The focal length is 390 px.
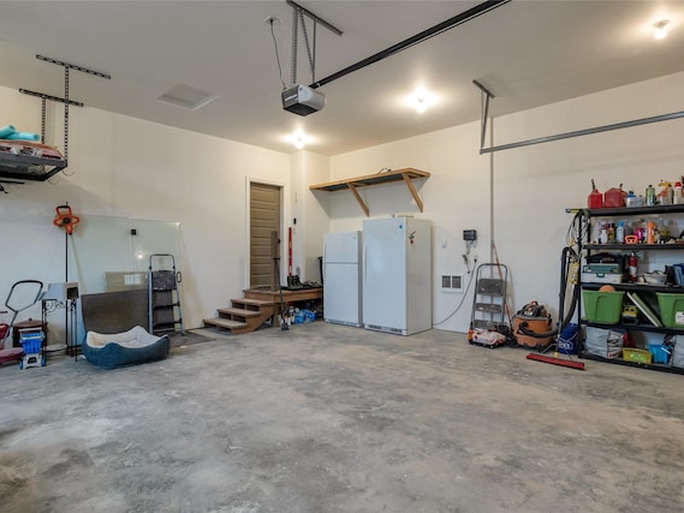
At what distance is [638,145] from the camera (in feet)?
14.5

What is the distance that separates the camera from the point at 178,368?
4313 millimetres

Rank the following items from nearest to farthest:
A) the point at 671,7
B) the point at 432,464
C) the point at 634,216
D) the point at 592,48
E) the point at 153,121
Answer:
the point at 432,464 < the point at 671,7 < the point at 592,48 < the point at 634,216 < the point at 153,121

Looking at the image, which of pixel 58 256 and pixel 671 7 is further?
pixel 58 256

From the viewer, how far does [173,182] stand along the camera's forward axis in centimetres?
627

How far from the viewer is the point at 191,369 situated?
14.0 feet

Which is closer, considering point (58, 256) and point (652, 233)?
point (652, 233)

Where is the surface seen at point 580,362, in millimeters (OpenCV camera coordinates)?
(2648, 1176, 4190)

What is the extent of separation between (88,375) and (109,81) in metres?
3.31

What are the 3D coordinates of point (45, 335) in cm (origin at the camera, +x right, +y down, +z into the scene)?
(-338, 91, 455)

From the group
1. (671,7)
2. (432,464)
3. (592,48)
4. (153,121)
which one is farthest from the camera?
(153,121)

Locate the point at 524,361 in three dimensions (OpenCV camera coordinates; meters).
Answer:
(2.11, 1.20, 4.36)

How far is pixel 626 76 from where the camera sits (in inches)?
168

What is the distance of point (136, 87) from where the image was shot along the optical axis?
15.6 feet

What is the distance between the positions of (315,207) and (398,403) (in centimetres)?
510

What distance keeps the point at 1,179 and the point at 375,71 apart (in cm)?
452

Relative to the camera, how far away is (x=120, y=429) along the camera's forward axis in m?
2.82

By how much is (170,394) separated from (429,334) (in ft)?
12.2

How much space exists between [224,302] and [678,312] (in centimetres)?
627

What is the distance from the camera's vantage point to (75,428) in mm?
2850

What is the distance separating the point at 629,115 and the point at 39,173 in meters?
7.11

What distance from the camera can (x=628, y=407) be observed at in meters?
2.98
